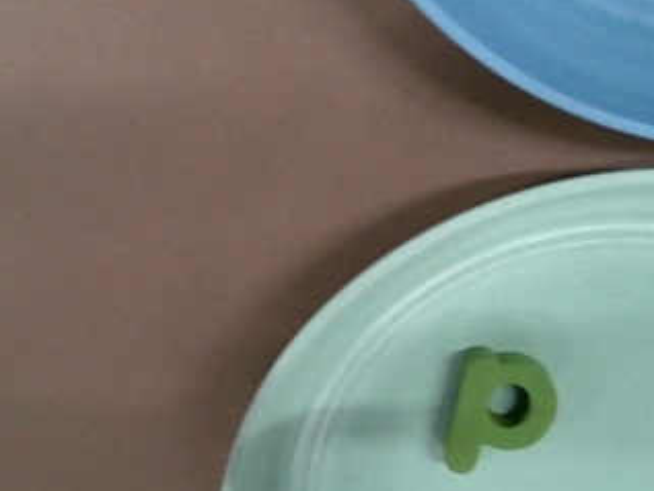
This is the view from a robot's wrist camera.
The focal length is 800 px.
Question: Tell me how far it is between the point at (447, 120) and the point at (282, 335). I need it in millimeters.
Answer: Around 69 mm, point to point.

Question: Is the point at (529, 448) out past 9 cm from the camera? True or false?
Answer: True

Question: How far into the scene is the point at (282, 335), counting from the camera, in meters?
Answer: The point at (282, 335) sits about 0.208 m away.

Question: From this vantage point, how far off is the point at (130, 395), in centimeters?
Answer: It's 21.5 cm away.

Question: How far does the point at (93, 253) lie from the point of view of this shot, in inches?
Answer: Looks like 8.0 in.

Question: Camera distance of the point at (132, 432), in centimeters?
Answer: Somewhere near 21.8 cm.

